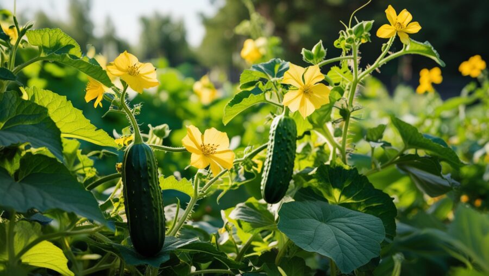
**I'm wondering whether the cucumber flower at [305, 89] is less wide than 1.5 inches. Return a boolean.**
False

**Jaw opening for the hanging cucumber at [143, 199]?**
Approximately 1.5 inches.

**Between the plant stem at [131, 117] and the small green leaf at [332, 231], which object is physically bigger?**
The small green leaf.

